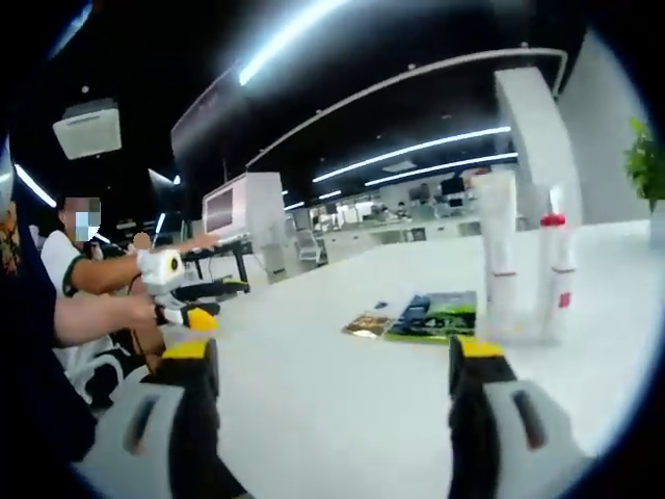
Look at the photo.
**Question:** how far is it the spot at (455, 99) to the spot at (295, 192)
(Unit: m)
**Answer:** Straight line: 4.15 m.

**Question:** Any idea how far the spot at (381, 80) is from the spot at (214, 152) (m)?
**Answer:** The distance is about 2.58 m.

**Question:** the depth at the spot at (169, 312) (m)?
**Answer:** It's about 0.24 m away.

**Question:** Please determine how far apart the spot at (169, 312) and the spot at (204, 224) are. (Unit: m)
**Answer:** Estimated: 0.77 m.

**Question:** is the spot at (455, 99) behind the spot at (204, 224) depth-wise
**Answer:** Yes

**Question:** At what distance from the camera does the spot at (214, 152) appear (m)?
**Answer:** I'd estimate 0.73 m.

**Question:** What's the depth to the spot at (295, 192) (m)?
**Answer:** That's 5.29 m.

